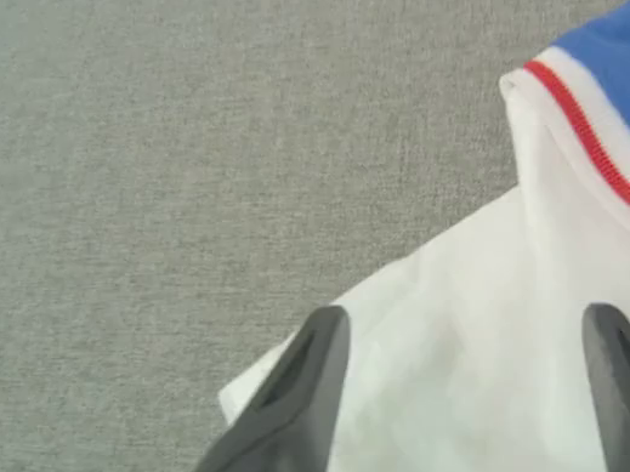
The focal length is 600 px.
Question: What's the z-distance of point 335,49 from the camera, in mm? A rough figure will do. Number only.
Answer: 199

Question: Which lies at a shorter distance from the camera: point 372,340 or point 88,103?
Answer: point 372,340

Question: Relative to the camera, is point 552,197 nearer than point 418,198? Return a boolean.
Answer: True

Question: camera to point 185,271 distance pls
I need it in mm. A rough figure will do. Number only.
Answer: 185

Question: Depth to point 403,94, please. I need it in mm. A rough figure will do. Number only.
Answer: 179

Question: How far is point 185,271 away from point 372,340, in mm? A rough figure will do. Number only.
Answer: 66

Question: I'd like to know the distance between point 552,197 and point 88,103. I need it in mm. A rough figure will do. Number only.
Answer: 173

